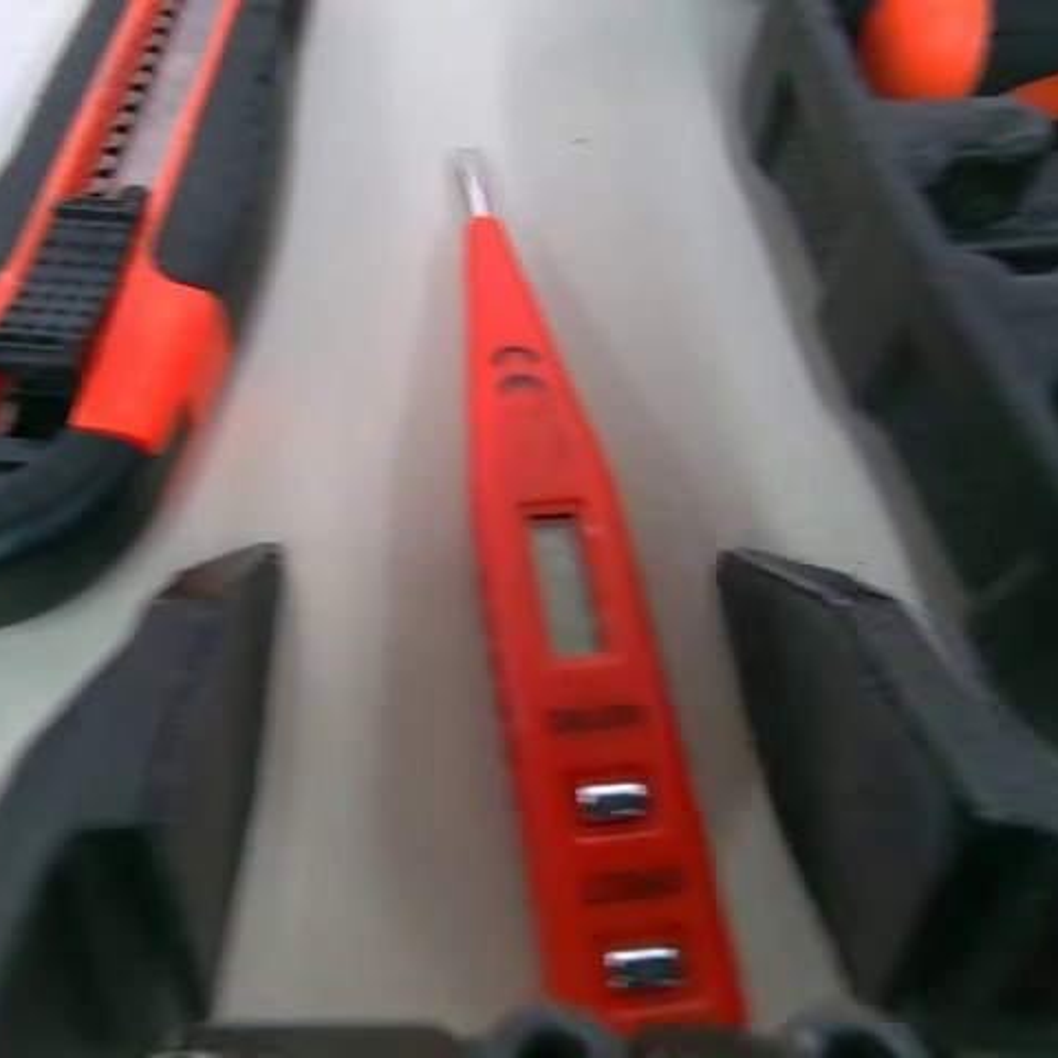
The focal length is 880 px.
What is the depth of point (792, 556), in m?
0.100
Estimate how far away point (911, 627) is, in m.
0.079
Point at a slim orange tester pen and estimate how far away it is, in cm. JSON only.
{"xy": [565, 594], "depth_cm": 9.1}
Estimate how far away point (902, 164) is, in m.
0.096
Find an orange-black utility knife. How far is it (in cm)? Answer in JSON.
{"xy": [62, 333], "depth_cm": 9.8}
